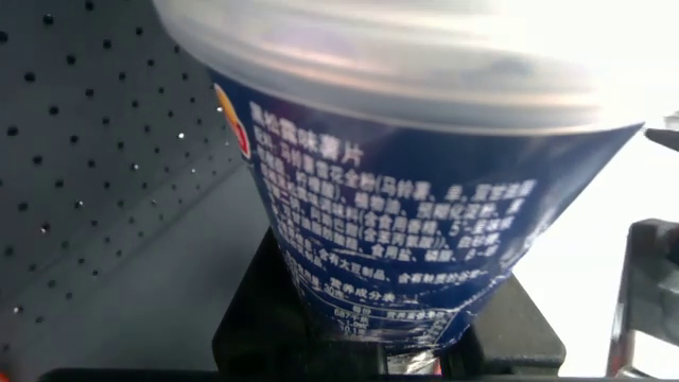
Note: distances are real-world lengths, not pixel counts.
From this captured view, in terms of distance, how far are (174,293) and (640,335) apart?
51.9cm

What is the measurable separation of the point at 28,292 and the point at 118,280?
7.1cm

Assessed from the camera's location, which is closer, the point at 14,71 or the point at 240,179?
the point at 14,71

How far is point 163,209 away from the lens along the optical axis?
1.137 ft

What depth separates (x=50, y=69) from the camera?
0.692 ft

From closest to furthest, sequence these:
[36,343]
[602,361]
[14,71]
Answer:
[14,71], [36,343], [602,361]

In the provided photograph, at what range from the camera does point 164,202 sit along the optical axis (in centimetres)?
34.4

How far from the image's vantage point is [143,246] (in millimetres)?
343

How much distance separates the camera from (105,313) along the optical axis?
1.028ft

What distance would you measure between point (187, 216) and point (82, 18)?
0.21 metres

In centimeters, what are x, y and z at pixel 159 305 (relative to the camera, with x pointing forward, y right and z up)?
(33.2, -17.4, -10.5)

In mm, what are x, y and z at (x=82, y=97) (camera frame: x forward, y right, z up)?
(232, -175, 67)

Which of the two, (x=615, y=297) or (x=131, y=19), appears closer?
(x=131, y=19)

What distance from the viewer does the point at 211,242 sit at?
1.221ft

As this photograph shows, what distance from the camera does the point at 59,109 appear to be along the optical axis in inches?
8.83

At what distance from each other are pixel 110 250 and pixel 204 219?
94 millimetres

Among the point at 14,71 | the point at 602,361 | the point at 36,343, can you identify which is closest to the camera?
the point at 14,71

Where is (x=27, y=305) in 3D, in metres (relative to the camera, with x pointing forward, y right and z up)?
(0.266, -0.243, -0.084)

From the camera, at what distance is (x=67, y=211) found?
0.847ft

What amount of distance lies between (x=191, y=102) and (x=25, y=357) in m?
0.25

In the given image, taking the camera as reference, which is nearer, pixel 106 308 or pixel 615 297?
pixel 106 308

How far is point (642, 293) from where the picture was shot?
1.402 feet

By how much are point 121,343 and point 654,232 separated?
643 mm
